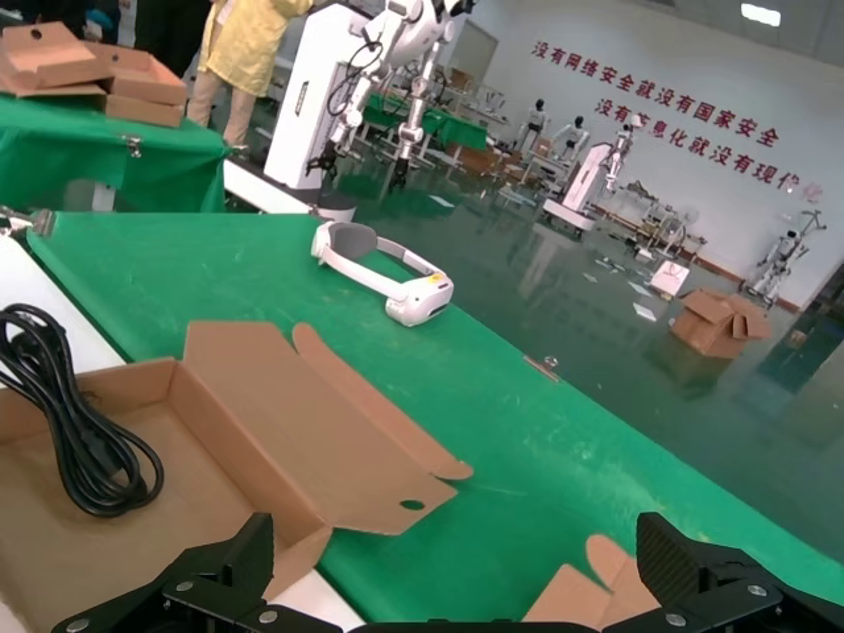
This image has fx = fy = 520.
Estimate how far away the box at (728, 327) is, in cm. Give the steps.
Real size ≈ 58.0 cm
Endpoints: (679, 315), (769, 337)
Size in pixels = √((769 − 679)² + (337 − 315)²) = 93 px
Distance from the camera = focal length × real size ÷ size in pixels = 520 × 58.0 ÷ 93 = 324.3 cm
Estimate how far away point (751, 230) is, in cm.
541.5
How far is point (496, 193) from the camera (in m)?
5.83
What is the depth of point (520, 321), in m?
2.99
